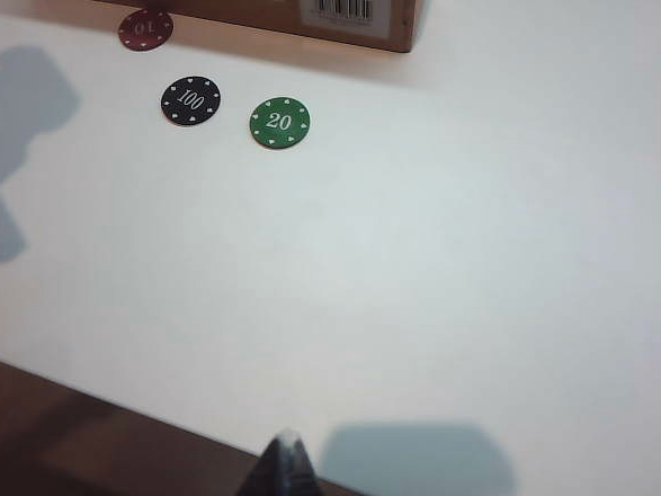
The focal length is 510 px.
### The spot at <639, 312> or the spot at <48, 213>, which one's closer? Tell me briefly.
The spot at <639, 312> is nearer.

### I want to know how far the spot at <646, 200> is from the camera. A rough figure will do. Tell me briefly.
Depth: 287 mm.

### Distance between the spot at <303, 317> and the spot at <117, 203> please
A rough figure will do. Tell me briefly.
Around 135 mm, point to point.

